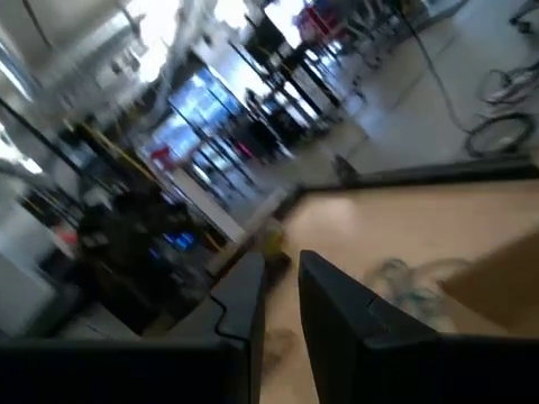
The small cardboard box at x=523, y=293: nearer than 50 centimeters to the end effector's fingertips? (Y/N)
Y
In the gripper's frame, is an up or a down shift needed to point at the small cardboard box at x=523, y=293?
down
